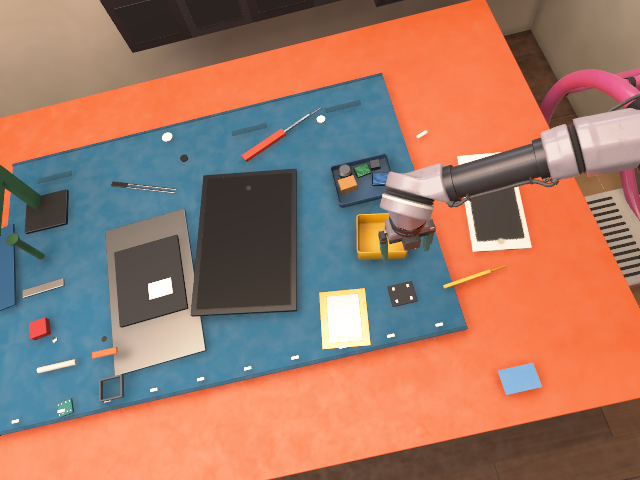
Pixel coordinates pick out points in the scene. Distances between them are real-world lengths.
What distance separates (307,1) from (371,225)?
958 mm

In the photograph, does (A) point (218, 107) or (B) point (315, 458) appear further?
(A) point (218, 107)

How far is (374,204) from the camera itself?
146.2cm

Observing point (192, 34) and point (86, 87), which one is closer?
point (192, 34)

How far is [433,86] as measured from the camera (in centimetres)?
163.5

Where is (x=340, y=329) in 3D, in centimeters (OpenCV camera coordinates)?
(5.5, 24.1, 131.5)

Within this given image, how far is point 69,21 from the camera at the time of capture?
2.061 m

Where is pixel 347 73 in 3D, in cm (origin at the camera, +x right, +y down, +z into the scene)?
(9.6, -58.0, 170.5)

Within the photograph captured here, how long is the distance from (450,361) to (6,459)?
1.210 metres

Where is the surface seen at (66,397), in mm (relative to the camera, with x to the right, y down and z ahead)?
(-695, 432, 1340)

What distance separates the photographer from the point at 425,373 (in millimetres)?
1263

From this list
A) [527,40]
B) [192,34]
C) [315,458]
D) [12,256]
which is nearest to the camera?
[315,458]

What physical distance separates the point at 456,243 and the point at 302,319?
0.488 m

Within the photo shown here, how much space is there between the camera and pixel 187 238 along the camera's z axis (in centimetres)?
148.5

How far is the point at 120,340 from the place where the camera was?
1.378 m

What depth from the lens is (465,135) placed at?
154.1 cm

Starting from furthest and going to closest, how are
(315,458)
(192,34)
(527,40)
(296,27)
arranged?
(527,40) → (296,27) → (192,34) → (315,458)

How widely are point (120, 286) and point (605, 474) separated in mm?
1784

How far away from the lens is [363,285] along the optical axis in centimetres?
136.3

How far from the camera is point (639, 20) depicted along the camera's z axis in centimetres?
180.2

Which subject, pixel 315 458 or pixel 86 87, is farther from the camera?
pixel 86 87

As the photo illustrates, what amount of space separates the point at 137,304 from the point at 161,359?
18.0 cm

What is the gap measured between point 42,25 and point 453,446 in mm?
2379
